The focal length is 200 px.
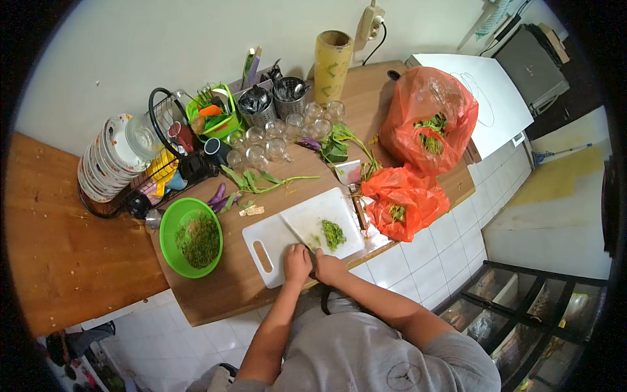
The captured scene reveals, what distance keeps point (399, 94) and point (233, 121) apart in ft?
1.90

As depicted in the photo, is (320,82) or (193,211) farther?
(193,211)

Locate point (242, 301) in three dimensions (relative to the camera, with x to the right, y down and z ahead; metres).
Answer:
(-0.248, 0.344, 0.637)

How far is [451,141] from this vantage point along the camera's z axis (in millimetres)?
576

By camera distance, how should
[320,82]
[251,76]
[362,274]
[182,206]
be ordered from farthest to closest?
[362,274] → [182,206] → [320,82] → [251,76]

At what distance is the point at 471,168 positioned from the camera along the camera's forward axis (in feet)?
4.70

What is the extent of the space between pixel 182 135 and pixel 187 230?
1.154 ft

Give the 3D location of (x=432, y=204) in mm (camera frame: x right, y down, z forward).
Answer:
(396, -5, 571)

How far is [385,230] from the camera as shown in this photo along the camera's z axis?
0.66m

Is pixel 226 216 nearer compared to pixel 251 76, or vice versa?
pixel 251 76

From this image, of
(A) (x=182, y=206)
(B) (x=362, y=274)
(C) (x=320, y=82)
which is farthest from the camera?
(B) (x=362, y=274)

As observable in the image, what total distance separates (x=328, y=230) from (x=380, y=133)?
0.40 metres

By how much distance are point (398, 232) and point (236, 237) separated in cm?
55.1

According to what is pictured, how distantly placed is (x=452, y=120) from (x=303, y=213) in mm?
638

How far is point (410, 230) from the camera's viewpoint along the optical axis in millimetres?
582

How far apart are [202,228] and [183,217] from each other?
10.0 cm

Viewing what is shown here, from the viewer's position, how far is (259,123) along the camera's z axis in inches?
24.15

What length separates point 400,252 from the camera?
135.2cm

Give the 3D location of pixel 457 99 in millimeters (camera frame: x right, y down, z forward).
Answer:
(524, -384, 502)

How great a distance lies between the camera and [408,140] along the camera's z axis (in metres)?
0.52

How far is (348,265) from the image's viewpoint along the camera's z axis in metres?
0.66

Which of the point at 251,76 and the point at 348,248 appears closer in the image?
the point at 251,76

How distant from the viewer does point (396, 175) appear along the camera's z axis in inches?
22.09
